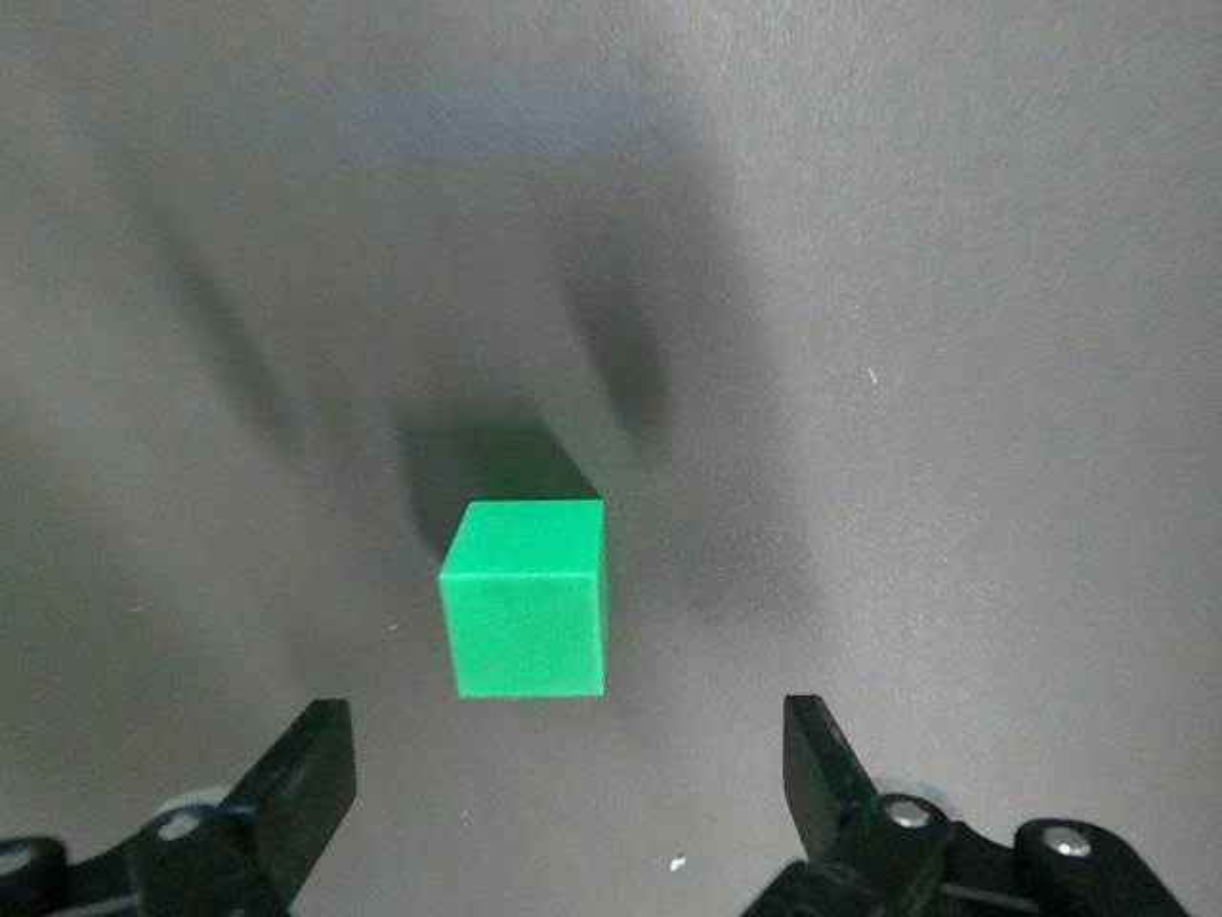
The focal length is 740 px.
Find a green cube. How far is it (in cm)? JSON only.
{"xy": [526, 598], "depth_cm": 16.6}
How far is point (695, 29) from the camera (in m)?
0.147
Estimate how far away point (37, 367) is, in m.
0.179
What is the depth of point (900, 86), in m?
0.150
